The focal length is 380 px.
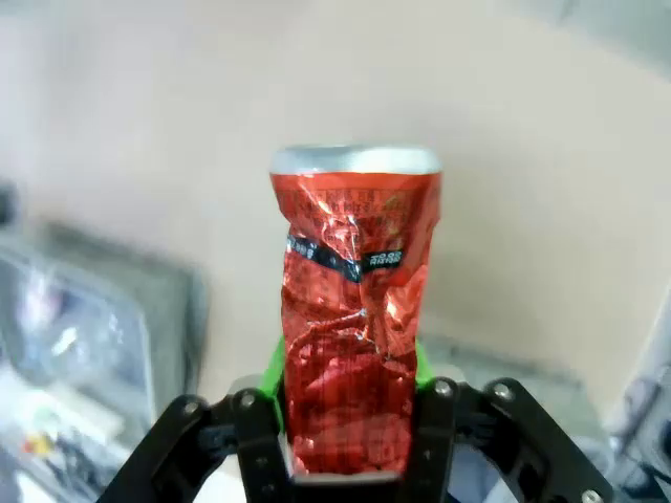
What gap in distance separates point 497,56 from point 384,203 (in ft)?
0.84

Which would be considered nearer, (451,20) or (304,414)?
(304,414)

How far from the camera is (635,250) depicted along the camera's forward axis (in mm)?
273

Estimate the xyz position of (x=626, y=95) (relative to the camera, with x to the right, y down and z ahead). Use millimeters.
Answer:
(258, -145, 246)

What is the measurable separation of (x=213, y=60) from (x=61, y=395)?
0.46m

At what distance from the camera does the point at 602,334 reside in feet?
0.97

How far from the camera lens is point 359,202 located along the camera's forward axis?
0.328 feet

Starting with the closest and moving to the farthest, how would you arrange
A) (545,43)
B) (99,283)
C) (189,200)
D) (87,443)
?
(545,43) → (99,283) → (189,200) → (87,443)

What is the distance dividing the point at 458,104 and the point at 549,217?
12.1cm

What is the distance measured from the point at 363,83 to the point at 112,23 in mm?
306

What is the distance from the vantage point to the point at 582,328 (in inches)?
11.75

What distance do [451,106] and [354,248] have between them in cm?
23.6

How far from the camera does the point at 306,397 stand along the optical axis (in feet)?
0.35

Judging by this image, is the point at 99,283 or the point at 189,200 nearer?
the point at 99,283

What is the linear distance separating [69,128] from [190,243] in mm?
228

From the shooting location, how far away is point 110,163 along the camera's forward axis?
359 mm

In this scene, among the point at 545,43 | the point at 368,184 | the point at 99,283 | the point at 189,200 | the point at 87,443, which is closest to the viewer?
the point at 368,184

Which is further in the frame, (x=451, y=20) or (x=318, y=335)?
(x=451, y=20)

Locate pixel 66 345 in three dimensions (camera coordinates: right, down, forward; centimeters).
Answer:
(-37.3, 12.0, 42.6)

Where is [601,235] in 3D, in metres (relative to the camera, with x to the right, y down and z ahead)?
(0.233, -0.021, 0.278)

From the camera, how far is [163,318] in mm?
305

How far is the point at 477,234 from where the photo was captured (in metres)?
0.30

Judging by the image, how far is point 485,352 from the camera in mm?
323
